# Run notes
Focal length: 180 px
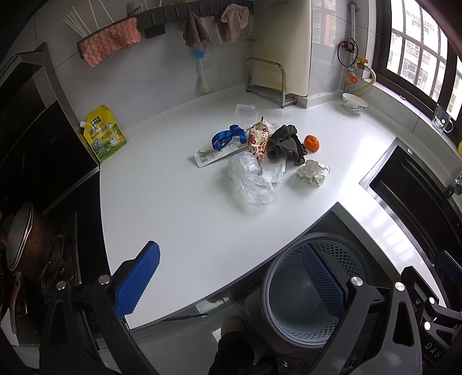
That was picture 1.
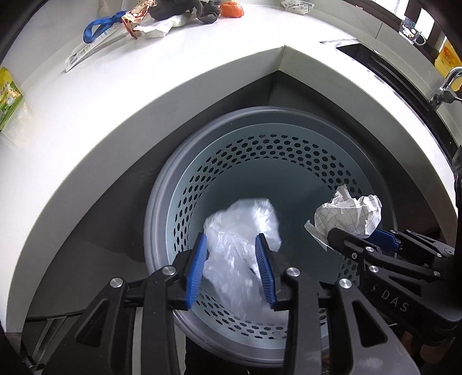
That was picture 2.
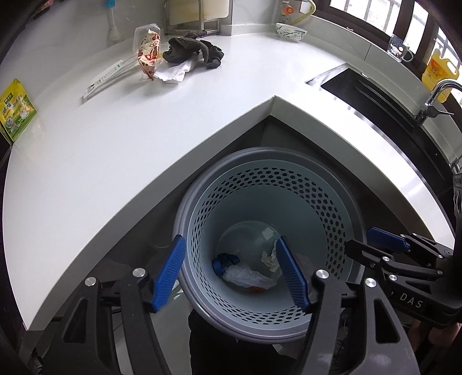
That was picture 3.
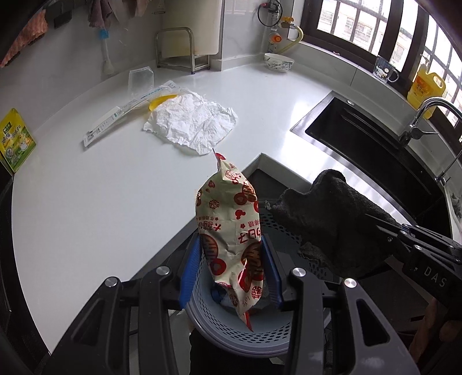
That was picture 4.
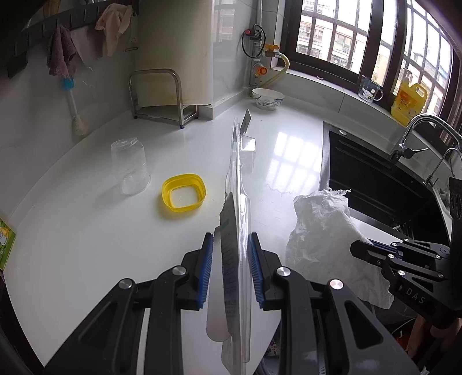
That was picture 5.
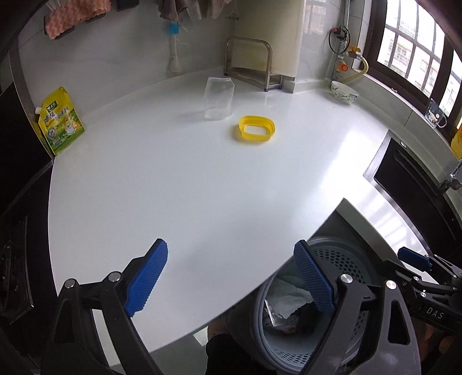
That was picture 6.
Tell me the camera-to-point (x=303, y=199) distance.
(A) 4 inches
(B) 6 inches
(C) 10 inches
C
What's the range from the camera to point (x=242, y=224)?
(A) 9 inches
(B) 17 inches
A
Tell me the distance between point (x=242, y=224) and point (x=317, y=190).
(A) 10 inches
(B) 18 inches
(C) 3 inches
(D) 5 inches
D
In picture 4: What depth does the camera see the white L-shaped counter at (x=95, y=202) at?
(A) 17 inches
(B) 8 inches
B
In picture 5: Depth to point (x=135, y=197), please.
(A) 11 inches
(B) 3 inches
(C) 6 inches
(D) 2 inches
A
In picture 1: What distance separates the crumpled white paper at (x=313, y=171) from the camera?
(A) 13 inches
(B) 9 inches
A
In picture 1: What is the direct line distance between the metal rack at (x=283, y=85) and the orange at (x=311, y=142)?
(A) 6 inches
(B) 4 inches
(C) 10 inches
C
